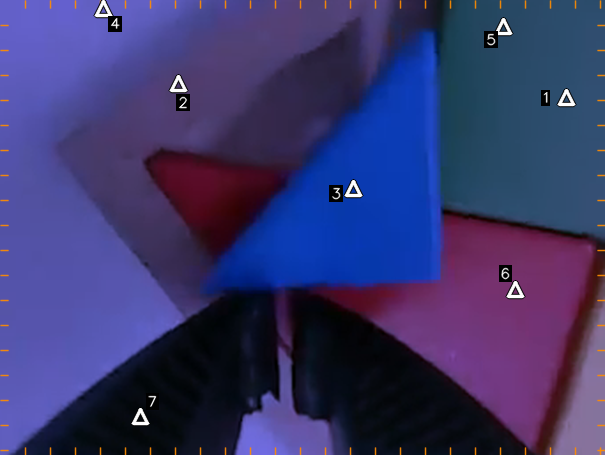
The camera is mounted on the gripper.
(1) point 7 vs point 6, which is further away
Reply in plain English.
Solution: Point 6 lies farther out.
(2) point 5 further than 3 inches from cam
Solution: yes
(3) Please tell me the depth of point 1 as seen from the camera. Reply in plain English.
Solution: Roughly 4.3 inches from the viewpoint.
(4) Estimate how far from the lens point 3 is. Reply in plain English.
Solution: It's about 4.4 inches away.
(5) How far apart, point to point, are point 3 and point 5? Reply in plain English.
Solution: approx 1.2 inches
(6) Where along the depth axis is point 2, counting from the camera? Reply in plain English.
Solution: Looks like 4.4 inches.
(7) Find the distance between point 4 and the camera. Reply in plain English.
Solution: 4.5 inches from the camera.
